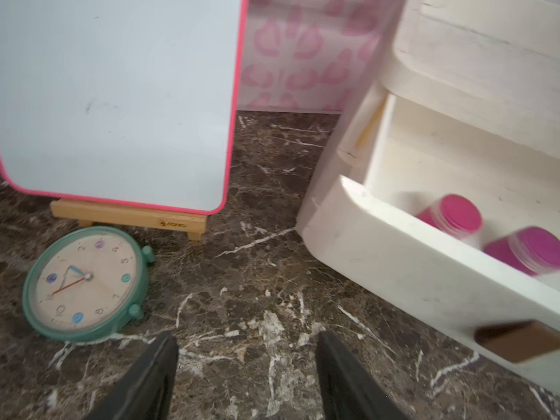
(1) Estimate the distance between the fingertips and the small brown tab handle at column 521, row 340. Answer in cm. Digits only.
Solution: 15.9
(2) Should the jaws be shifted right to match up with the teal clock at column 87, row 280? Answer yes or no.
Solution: No
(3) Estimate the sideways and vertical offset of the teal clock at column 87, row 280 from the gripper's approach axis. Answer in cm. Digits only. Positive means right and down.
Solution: -18.5, 10.6
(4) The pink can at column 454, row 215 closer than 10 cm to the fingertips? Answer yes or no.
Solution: No
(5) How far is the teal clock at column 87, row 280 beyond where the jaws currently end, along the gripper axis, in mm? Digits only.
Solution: 147
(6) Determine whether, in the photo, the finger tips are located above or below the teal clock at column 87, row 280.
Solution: Below
